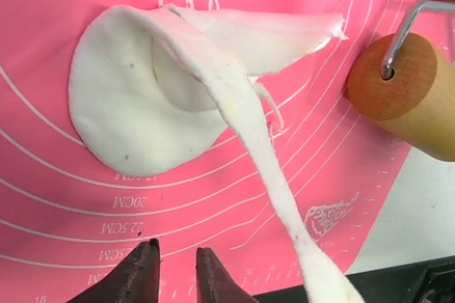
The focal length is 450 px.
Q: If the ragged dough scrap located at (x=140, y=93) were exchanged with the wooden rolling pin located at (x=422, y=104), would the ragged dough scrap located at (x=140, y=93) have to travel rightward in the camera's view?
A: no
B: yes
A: B
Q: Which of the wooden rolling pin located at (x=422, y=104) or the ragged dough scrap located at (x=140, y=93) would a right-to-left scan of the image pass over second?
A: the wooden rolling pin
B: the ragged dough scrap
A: B
